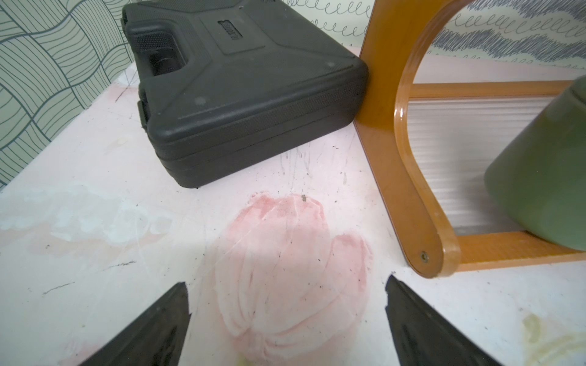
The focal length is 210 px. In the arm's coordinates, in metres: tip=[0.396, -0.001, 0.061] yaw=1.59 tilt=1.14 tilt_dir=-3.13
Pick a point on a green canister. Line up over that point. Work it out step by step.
Green canister: at (517, 187)
Spot straight below the gripper: (287, 310)
Gap right in the picture ≈ 0.148 m
Gap up in the picture ≈ 0.059 m
Picture right, in the arm's axes = (cos(yaw), sin(yaw)) = (cos(1.59), sin(1.59)) = (-0.019, 1.000)
Picture up, in the arm's axes = (-sin(yaw), cos(yaw)) = (-1.000, -0.019)
Move = gap right * picture right + gap up * picture up = 0.148 * (-0.019, 1.000) + 0.059 * (-1.000, -0.019) = (-0.062, 0.147) m
Target = tip + move = (0.396, -0.001) + (-0.062, 0.147) = (0.334, 0.146) m
Length of the move = sqrt((-0.062)^2 + 0.147^2) = 0.160 m
Lined up before moving (within 0.02 m)? 0.160 >= 0.02, so no
